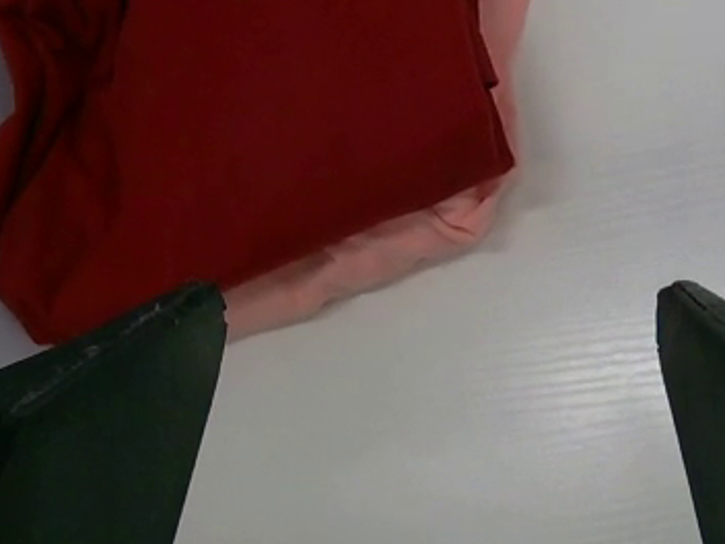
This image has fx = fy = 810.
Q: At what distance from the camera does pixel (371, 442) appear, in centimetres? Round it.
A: 35
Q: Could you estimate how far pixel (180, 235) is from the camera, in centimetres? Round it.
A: 35
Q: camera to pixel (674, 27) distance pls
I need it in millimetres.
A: 317
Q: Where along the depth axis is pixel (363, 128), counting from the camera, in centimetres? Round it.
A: 31
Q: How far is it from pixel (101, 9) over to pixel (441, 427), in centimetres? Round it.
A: 26
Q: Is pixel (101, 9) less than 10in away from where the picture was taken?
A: no
